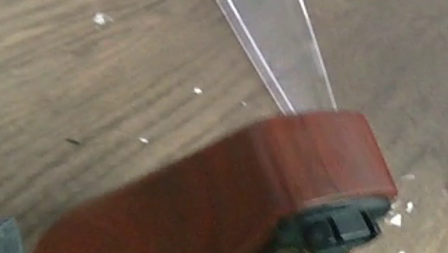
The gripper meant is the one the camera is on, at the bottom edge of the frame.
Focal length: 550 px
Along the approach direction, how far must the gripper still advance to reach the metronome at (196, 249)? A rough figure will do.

I'd say 4 cm.

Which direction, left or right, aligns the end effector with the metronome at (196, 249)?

Left.

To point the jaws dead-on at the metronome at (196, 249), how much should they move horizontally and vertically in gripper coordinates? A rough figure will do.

Go 1 cm left and 4 cm down.

